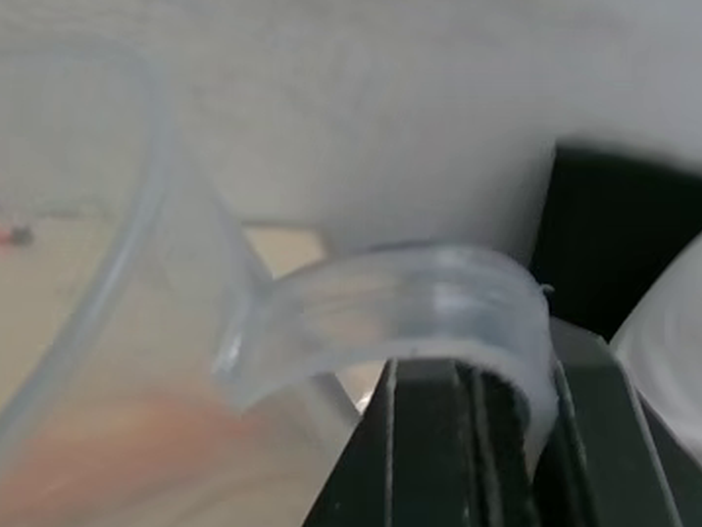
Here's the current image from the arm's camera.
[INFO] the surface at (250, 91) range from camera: 62.3 centimeters
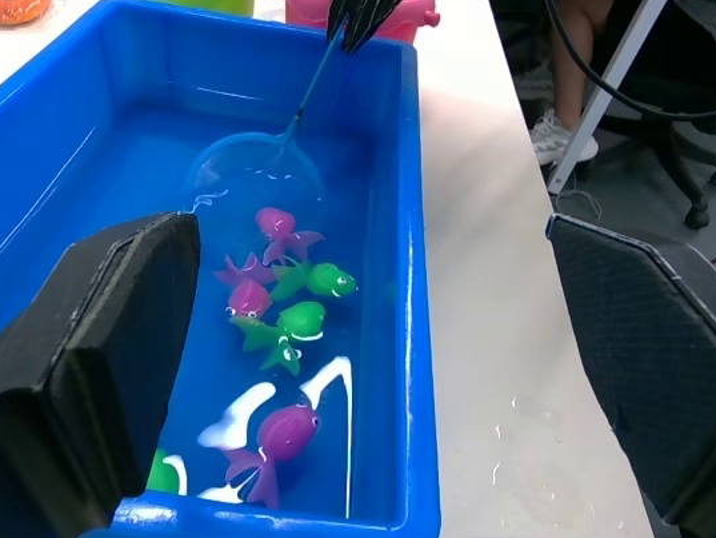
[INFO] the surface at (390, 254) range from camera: 21.5 centimeters
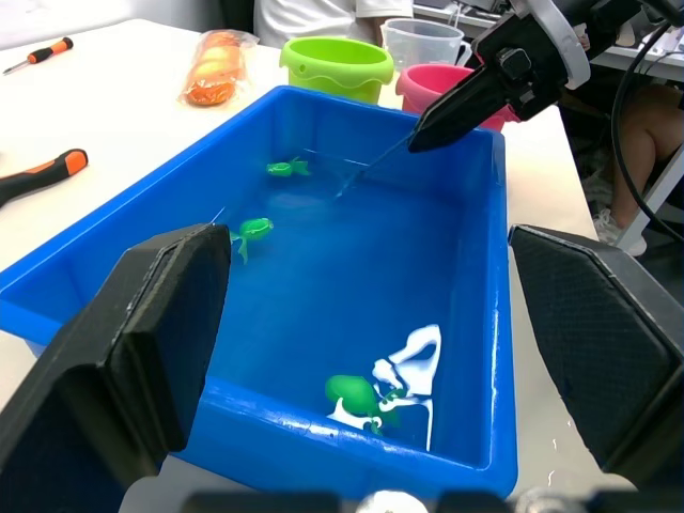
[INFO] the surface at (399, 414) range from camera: 19.9 centimeters
